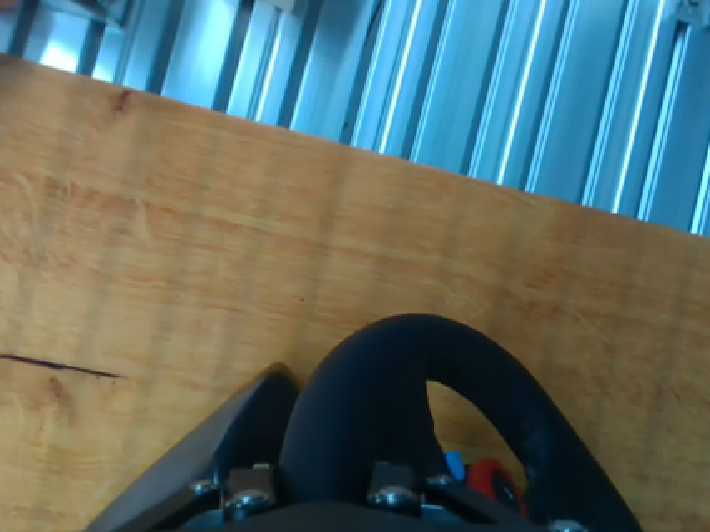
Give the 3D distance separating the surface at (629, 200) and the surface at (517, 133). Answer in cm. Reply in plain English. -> The distance from the surface at (629, 200) to the surface at (517, 133) is 8.7 cm.
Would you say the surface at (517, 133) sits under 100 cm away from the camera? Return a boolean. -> True
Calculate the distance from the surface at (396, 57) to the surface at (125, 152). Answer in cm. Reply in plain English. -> The distance of the surface at (396, 57) from the surface at (125, 152) is about 17.6 cm.
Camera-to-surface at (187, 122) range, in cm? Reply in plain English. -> The camera sees the surface at (187, 122) at a depth of 44.3 cm.
